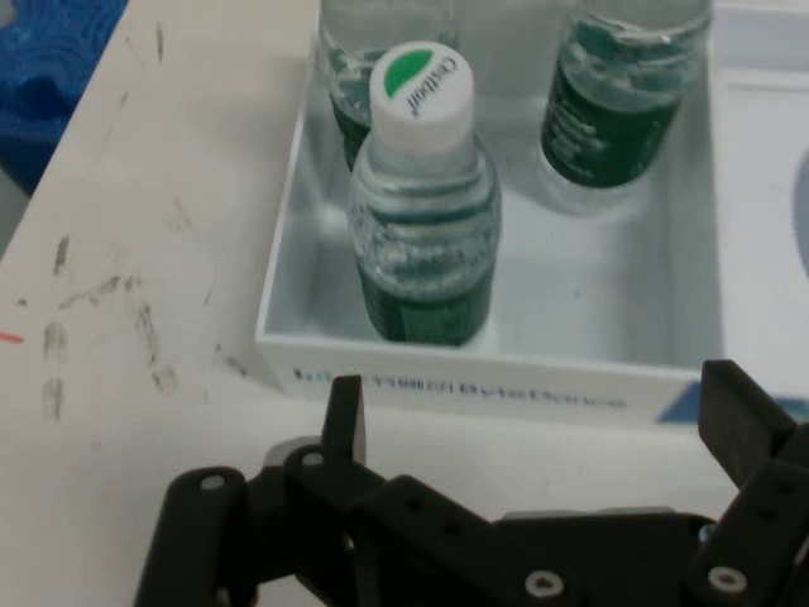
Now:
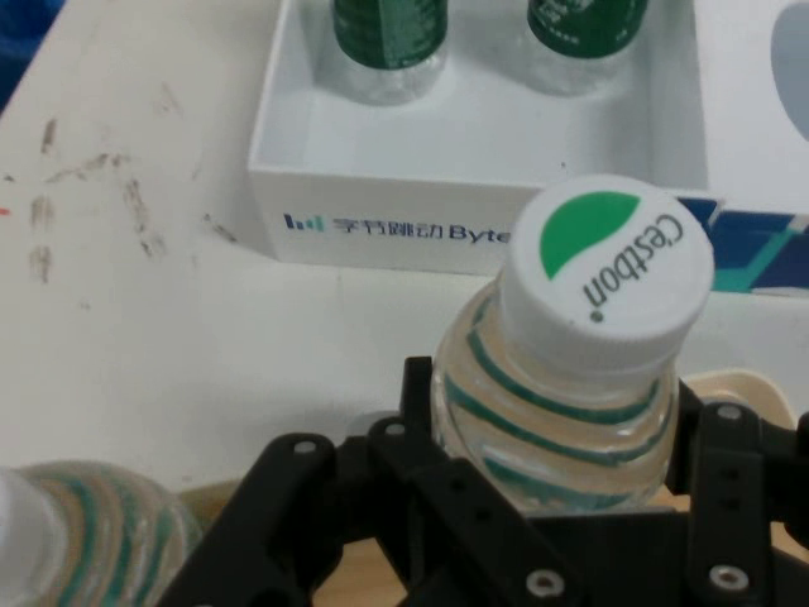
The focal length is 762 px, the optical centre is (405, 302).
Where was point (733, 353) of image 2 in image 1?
hidden
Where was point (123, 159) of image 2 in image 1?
[135, 283]
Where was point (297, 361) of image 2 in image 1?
hidden
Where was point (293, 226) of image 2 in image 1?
[303, 377]
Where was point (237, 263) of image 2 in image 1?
[247, 398]
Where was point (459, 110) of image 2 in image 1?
hidden
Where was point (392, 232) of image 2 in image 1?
[402, 386]
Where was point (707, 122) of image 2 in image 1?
[724, 286]
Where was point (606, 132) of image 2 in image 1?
[621, 256]
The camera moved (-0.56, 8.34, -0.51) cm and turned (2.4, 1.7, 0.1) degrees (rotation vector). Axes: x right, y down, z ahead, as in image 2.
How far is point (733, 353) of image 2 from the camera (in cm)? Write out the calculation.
Same point in image 1: hidden, so can't triangulate
Depth by eye ≈ 35.7 cm
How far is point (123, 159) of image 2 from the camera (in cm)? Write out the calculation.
Same point in image 1: (135, 283)
Lens distortion: small
Without the rotation = (135, 283) rotated by (-2.4, -1.7, -0.1) degrees = (109, 315)
Shift in y = 315 - 159 = 156 px
Pixels from centre = 315 - 302 = 13 px
Depth = (focal length * move down - pixels from centre * move ahead) / shift = (762 * 8.34 - 13 * (-0.51)) / 156 = (6355.08 - (-6.63)) / 156 = 6361.71 / 156 = 40.8 cm
